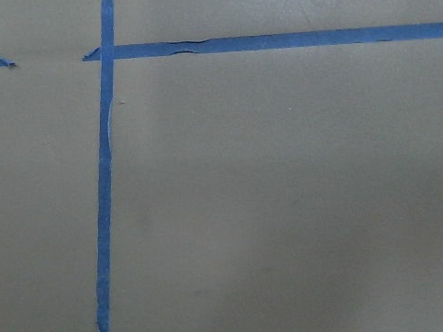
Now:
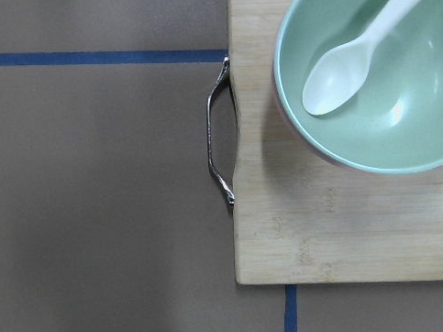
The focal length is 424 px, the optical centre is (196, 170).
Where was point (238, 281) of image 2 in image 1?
out of view
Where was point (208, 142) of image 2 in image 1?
out of view
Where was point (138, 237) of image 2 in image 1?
out of view
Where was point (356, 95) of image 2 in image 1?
out of view
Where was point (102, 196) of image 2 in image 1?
out of view
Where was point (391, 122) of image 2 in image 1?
out of view
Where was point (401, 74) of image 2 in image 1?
out of view
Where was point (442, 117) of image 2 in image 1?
out of view
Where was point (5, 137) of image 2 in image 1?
[359, 129]
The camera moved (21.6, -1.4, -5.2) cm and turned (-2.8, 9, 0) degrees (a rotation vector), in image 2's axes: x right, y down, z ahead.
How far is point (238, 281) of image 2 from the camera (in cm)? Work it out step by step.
Match in image 1: out of view, so can't triangulate
Estimated depth ≈ 32.3 cm
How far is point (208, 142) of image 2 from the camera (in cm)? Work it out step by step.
Match in image 1: out of view, so can't triangulate
Estimated depth ≈ 33.5 cm
